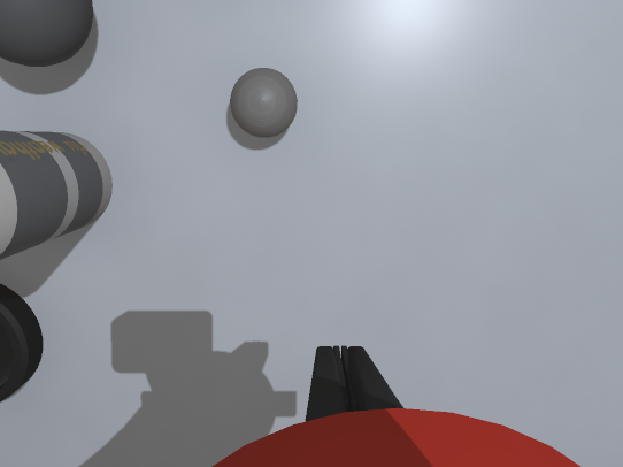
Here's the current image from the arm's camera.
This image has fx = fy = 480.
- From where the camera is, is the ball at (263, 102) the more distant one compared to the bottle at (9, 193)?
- Yes.
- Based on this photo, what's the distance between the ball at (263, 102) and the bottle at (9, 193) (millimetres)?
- The distance is about 133 millimetres.
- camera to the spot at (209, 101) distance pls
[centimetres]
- Around 31 centimetres.
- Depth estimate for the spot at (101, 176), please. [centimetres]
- It's roughly 30 centimetres from the lens.
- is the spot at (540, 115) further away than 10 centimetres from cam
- Yes.
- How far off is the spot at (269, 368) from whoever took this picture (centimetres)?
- That's 34 centimetres.
